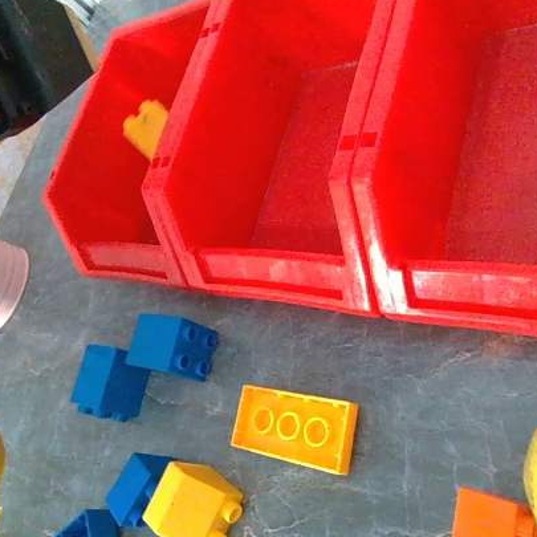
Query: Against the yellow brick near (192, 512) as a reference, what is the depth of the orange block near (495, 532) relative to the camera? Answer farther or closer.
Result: closer
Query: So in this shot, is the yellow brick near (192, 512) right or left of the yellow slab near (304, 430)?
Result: left
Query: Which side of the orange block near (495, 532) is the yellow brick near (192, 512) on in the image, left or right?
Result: left
